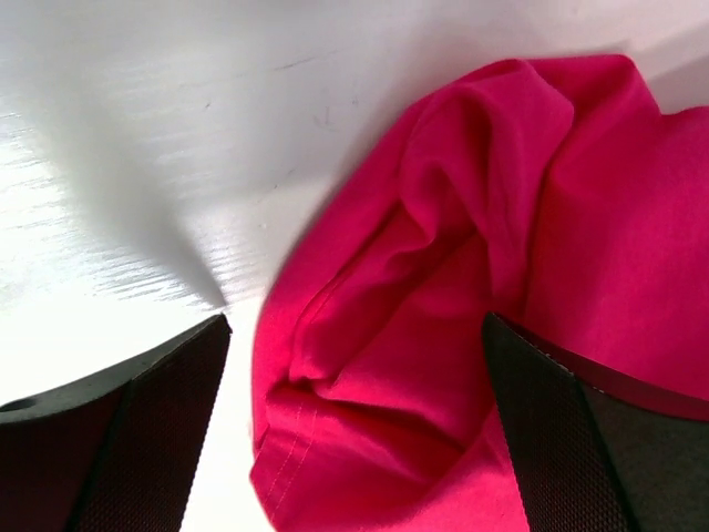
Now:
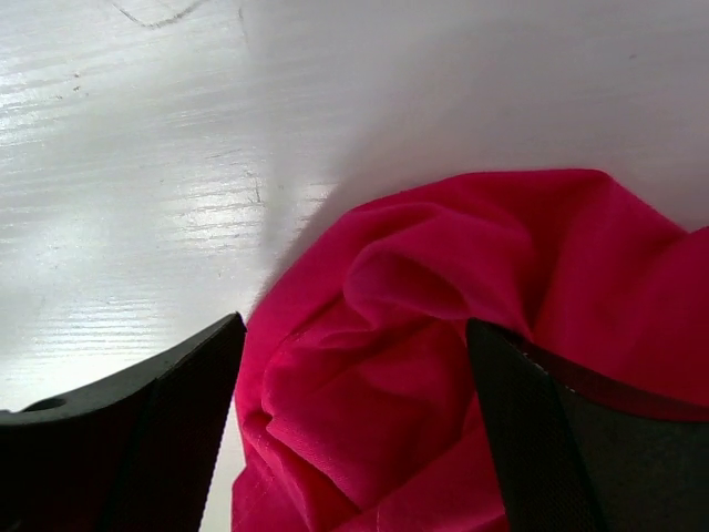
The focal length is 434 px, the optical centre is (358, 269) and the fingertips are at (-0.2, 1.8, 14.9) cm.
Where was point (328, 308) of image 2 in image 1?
[383, 229]
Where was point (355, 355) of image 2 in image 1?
[409, 281]
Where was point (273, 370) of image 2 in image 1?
[309, 328]
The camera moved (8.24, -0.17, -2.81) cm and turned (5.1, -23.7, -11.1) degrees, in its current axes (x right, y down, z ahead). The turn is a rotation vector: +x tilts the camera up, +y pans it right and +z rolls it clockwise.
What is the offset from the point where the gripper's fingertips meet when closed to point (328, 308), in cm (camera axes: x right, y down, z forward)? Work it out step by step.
Same point in image 1: (383, 229)
Lens distortion: small
With the camera's turn undone = (383, 229) rotated by (-5.1, 23.7, 11.1) degrees = (582, 291)
Disparity in x = 582 - 328 = 254 px
Pixels from centre = 582 - 358 = 224 px
Depth = (focal length * move right - pixels from centre * move ahead) / disparity = (434 * 8.24 - 224 * (-2.81)) / 254 = (3576.16 - (-629.44)) / 254 = 4205.6 / 254 = 16.6 cm
Right of the camera = (x - centre x) * depth / focal length = (328 - 358) * 16.6 / 434 = -1.1 cm
Down from the camera = (y - centre y) * depth / focal length = (308 - 269) * 16.6 / 434 = 1.5 cm
Offset = (right, down, depth) - fingertips = (-1.1, 1.5, 16.6) - (-0.2, 1.8, 14.9) = (-0.9, -0.3, 1.7) cm
Would the fingertips close on that exact spot? maybe
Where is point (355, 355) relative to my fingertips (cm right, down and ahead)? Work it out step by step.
Same point in image 1: (409, 281)
Lens distortion: small
With the camera's turn undone = (409, 281) rotated by (-5.1, 23.7, 11.1) degrees = (605, 356)
Disparity in x = 605 - 355 = 250 px
Pixels from centre = 605 - 358 = 247 px
Depth = (focal length * move right - pixels from centre * move ahead) / disparity = (434 * 8.24 - 247 * (-2.81)) / 250 = (3576.16 - (-694.07)) / 250 = 4270.23 / 250 = 17.1 cm
Right of the camera = (x - centre x) * depth / focal length = (355 - 358) * 17.1 / 434 = -0.1 cm
Down from the camera = (y - centre y) * depth / focal length = (355 - 269) * 17.1 / 434 = 3.4 cm
Offset = (right, down, depth) - fingertips = (-0.1, 3.4, 17.1) - (-0.2, 1.8, 14.9) = (0.1, 1.6, 2.2) cm
Would the fingertips close on that exact spot? no
